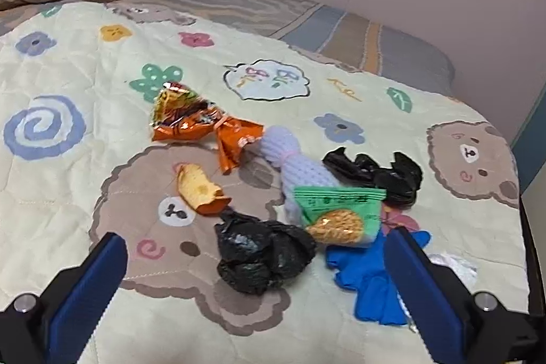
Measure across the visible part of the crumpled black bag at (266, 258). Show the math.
Actual span ≈ 6.6 cm
Opposite edges: (217, 246), (305, 269)
Span in the image = √((305 - 217)² + (269 - 246)²) = 91 px
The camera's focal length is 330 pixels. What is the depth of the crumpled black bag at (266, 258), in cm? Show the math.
Distance = focal length × actual span / span in the image = 330 × 6.6 / 91 = 23.9 cm
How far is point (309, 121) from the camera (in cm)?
48.0
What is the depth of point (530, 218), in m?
1.05
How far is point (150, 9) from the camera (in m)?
0.75
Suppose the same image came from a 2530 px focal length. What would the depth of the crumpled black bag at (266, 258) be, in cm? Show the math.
Distance = focal length × actual span / span in the image = 2530 × 6.6 / 91 = 183.5 cm
